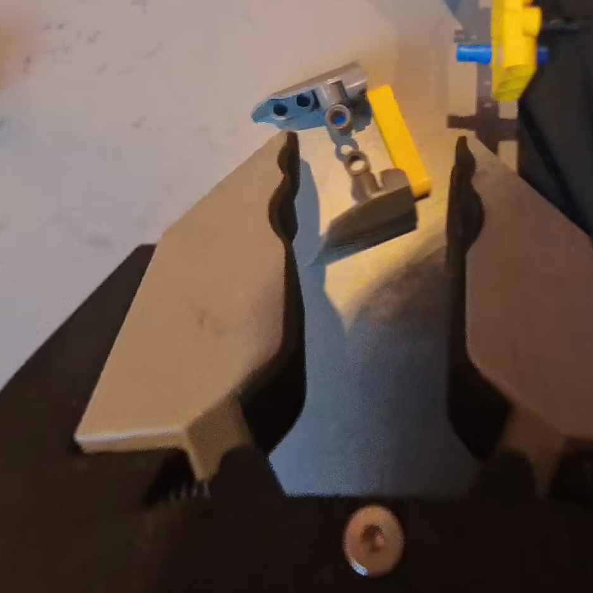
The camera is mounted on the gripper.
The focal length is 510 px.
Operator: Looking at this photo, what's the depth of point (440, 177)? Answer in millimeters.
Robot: 158
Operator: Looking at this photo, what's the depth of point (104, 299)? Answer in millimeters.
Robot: 89
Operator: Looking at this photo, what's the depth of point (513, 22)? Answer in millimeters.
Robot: 98
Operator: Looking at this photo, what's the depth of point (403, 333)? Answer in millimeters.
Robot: 160
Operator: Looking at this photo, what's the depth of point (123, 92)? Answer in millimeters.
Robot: 178
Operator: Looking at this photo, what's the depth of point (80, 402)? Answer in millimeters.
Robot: 76
